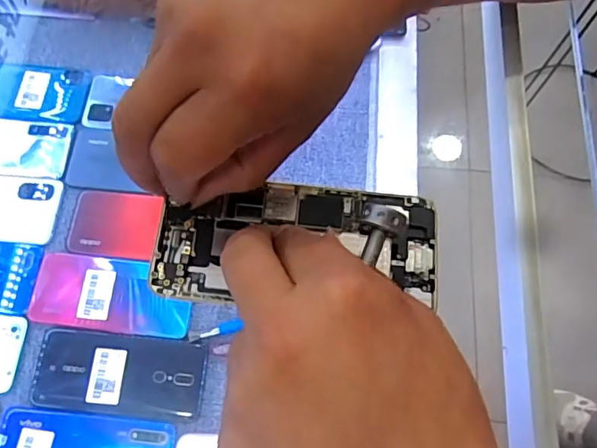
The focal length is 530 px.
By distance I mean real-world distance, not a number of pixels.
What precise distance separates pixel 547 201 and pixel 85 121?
110.0cm

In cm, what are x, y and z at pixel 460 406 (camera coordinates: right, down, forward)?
(5.1, 5.8, 17.0)

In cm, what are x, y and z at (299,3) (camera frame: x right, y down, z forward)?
(0.0, -8.3, 20.6)

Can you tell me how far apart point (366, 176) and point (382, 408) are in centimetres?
45.1

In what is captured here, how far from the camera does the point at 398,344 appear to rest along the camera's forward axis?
6.62 inches

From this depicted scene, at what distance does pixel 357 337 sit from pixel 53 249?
1.521ft

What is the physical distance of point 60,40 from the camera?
652mm

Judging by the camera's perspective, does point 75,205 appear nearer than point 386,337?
No

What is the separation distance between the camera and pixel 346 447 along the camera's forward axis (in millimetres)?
162

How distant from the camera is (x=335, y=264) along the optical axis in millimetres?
186

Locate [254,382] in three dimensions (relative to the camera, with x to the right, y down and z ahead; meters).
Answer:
(-0.015, 0.051, 0.170)

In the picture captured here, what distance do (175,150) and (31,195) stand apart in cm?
42.4

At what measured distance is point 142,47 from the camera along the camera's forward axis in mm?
655

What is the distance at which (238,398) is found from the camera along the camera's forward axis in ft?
0.569

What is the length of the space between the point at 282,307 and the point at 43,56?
601 millimetres

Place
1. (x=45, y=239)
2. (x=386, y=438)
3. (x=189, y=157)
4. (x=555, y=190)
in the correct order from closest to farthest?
(x=386, y=438) → (x=189, y=157) → (x=45, y=239) → (x=555, y=190)

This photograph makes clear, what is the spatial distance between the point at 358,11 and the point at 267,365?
0.491ft

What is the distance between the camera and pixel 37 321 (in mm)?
509

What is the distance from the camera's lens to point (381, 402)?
162 millimetres

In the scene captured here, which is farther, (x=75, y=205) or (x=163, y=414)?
(x=75, y=205)

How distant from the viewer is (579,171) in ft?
4.656

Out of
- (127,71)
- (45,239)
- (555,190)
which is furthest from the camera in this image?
(555,190)

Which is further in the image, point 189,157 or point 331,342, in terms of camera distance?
point 189,157
